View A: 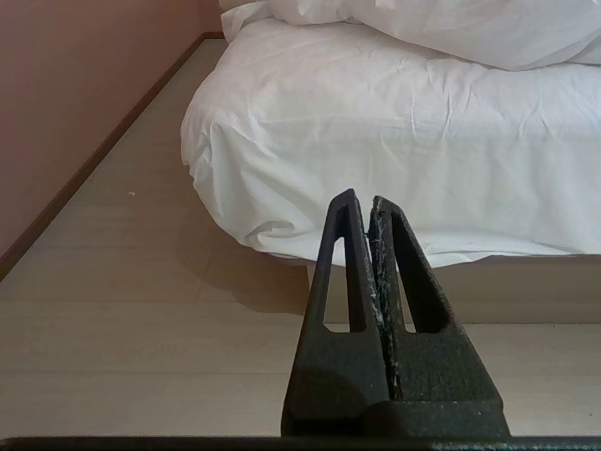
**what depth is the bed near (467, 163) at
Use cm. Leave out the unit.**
59

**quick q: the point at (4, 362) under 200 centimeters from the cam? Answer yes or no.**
Yes

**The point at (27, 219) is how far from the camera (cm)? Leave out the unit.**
126

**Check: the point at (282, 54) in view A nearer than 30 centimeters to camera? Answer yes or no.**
No

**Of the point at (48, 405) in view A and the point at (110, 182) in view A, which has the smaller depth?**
point at (48, 405) in view A

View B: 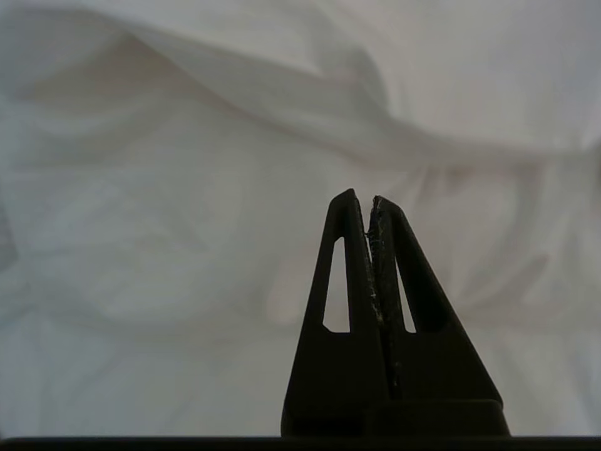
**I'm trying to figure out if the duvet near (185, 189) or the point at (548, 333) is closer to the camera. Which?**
duvet near (185, 189)

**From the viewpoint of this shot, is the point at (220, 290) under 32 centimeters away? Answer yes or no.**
Yes

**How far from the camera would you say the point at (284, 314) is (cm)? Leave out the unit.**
19

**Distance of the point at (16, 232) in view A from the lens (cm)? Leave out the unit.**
122

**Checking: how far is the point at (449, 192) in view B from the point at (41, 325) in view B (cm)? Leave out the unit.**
25

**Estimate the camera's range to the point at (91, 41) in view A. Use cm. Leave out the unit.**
155

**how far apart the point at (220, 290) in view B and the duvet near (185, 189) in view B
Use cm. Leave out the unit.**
5

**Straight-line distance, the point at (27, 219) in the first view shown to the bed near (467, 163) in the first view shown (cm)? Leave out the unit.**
125

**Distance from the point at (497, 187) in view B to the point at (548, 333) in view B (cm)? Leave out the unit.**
11

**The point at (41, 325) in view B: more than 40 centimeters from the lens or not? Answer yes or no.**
No

